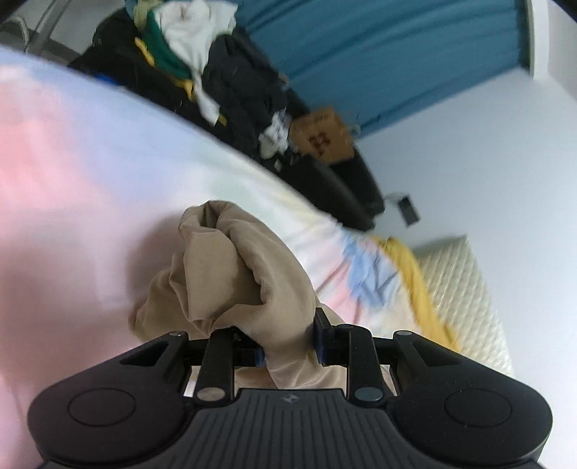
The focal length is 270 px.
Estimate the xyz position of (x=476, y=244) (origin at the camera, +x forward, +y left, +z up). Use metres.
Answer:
(1.339, -1.120, -0.004)

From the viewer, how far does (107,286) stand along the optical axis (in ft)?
0.636

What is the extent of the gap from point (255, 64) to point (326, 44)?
1.926ft

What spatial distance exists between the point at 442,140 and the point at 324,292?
5.094 feet

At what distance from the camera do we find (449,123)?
1459mm

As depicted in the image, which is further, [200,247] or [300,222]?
[300,222]

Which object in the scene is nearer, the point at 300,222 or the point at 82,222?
the point at 82,222

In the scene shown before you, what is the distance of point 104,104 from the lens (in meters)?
0.232

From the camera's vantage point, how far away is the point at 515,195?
1236 millimetres

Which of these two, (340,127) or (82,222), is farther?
(340,127)

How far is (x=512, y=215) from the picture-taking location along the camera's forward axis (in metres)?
1.248

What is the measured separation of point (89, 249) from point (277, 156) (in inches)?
40.96

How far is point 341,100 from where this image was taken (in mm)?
1453

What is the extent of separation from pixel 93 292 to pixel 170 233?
0.390 ft

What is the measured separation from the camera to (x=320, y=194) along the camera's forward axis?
1.081 meters

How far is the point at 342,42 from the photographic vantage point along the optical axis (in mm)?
1126

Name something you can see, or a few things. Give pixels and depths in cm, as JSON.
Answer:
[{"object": "pastel bedsheet", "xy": [90, 173], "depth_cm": 20.7}]

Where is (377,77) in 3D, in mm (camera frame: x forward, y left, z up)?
(1319, -514, 1018)
